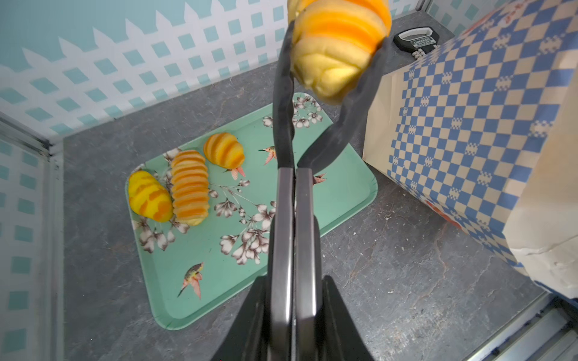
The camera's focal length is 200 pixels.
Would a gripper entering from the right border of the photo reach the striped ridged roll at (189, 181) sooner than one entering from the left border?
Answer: no
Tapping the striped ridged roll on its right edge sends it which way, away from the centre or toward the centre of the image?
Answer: away from the centre
